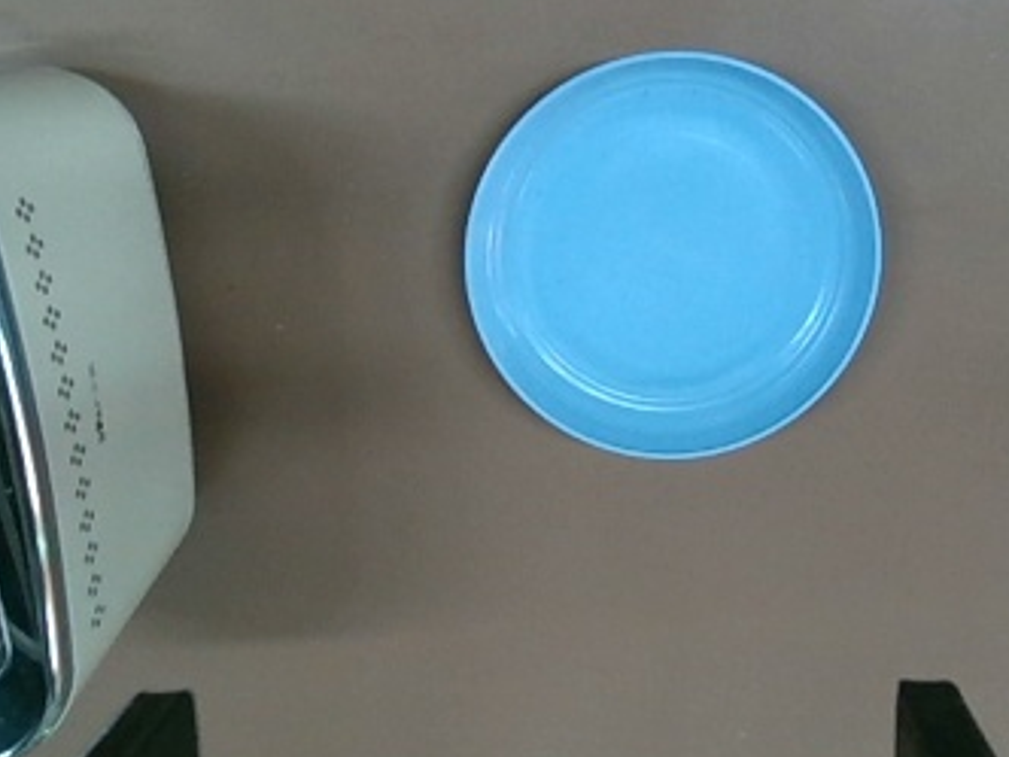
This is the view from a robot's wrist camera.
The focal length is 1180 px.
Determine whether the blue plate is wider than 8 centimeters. yes
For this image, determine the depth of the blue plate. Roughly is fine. 57 centimeters
